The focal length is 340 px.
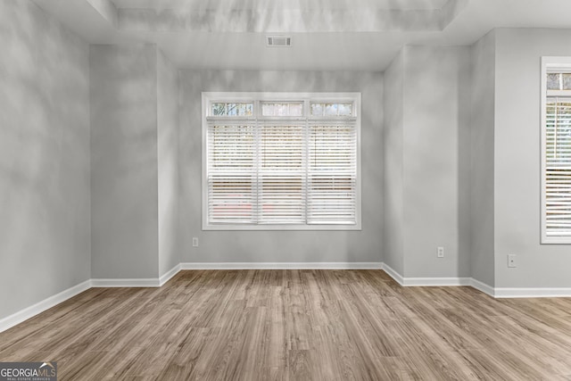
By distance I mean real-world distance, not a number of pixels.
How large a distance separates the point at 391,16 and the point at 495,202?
7.69 feet

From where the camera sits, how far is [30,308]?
3086 mm

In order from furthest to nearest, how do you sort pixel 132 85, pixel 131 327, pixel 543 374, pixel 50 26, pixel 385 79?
pixel 385 79 > pixel 132 85 > pixel 50 26 > pixel 131 327 > pixel 543 374

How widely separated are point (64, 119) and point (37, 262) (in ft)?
4.95

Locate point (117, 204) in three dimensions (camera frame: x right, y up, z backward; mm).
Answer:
(-2039, -173, -4102)

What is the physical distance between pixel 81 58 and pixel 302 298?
3.73 meters

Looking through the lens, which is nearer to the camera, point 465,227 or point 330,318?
point 330,318

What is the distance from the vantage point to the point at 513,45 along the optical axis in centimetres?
370

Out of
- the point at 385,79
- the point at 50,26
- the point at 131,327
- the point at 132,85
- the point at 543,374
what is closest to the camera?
the point at 543,374

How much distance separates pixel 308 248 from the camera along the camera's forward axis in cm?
498

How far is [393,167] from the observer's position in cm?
451

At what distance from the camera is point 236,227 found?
498 cm

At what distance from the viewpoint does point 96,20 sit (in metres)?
3.49

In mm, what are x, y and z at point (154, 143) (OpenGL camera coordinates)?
(-1591, 576, -4117)

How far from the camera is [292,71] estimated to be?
4934 millimetres

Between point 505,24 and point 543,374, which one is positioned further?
point 505,24

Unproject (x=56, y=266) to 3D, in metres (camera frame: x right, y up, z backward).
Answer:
(-2.35, -0.78, -3.47)

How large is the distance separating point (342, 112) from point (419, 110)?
1254mm

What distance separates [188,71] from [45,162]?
2.37 meters

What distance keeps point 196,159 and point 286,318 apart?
2832 millimetres

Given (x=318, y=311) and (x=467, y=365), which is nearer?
(x=467, y=365)

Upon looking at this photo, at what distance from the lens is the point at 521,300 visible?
358 cm

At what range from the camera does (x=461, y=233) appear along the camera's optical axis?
4.14 metres
